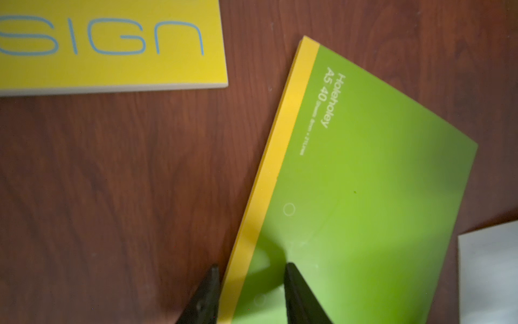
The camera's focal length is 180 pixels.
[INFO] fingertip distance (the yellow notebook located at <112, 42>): 11.9 centimetres
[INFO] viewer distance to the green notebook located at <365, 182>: 11.1 centimetres
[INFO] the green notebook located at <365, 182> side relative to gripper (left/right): right
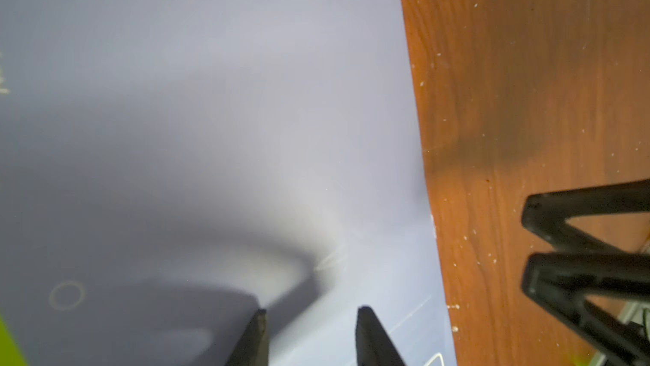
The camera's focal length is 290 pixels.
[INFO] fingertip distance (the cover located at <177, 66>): 8.4 centimetres
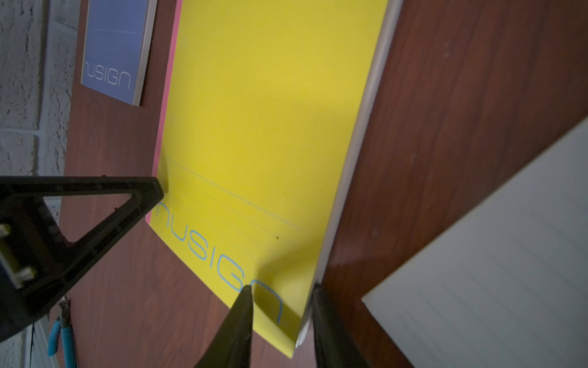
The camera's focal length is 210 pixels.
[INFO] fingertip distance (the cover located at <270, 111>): 8.2 centimetres
